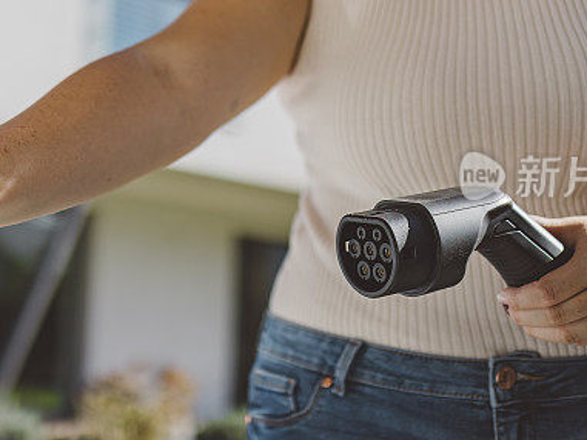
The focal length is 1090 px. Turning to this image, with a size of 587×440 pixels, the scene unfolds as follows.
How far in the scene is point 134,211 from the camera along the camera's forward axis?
10.8 meters

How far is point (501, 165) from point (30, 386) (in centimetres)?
943

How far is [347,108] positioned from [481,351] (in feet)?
0.92

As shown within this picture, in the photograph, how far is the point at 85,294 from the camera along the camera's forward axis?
10405 mm

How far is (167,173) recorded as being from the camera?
9.22 meters

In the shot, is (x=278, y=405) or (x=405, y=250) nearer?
(x=405, y=250)

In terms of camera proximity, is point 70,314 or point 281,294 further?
point 70,314

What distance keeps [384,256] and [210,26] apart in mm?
425

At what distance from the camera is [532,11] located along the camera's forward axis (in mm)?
1153

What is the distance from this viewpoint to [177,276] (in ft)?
36.9

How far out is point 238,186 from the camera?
9.96 meters

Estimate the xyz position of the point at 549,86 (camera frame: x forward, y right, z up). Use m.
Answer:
(1.10, 0.25, 0.13)

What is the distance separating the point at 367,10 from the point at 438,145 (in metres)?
0.18

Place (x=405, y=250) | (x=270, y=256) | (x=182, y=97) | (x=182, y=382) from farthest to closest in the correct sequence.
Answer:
(x=270, y=256) → (x=182, y=382) → (x=182, y=97) → (x=405, y=250)

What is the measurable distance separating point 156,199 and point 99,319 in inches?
52.1

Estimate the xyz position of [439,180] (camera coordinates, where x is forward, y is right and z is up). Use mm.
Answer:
(1120, 147, 40)

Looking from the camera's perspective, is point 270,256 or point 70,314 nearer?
point 70,314

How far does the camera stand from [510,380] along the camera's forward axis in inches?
42.9

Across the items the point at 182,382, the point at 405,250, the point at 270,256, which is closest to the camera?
the point at 405,250

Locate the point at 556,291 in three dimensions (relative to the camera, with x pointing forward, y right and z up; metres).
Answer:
(0.82, 0.19, -0.05)

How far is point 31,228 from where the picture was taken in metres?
9.59

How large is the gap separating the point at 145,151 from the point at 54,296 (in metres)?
9.74

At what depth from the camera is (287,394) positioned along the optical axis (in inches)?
45.4
